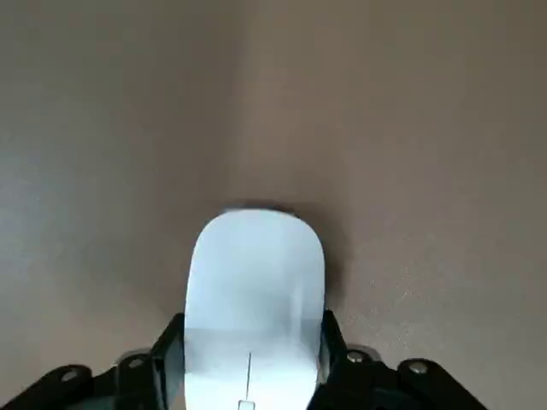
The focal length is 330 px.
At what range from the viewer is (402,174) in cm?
14.7

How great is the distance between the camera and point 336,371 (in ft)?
0.32

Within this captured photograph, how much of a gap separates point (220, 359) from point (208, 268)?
0.04m

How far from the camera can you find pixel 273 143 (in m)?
0.15

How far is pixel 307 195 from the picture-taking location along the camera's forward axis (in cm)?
14.8

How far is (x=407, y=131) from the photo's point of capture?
14.5 cm

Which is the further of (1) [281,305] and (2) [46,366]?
(2) [46,366]

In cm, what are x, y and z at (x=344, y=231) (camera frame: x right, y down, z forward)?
(3.1, 1.1, 14.9)

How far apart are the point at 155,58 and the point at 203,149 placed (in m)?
0.04

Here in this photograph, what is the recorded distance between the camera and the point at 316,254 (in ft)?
0.44

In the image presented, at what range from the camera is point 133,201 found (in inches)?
5.94

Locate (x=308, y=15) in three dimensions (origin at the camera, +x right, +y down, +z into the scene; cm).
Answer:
(1.4, -8.2, 14.2)

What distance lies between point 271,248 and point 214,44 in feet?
0.30

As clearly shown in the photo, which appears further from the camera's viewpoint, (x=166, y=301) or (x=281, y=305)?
(x=166, y=301)

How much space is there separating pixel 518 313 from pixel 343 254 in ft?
0.28

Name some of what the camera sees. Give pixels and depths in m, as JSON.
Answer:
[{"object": "white mouse", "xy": [255, 283], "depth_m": 0.132}]

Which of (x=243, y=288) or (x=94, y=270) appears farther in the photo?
(x=94, y=270)

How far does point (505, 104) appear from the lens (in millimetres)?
143
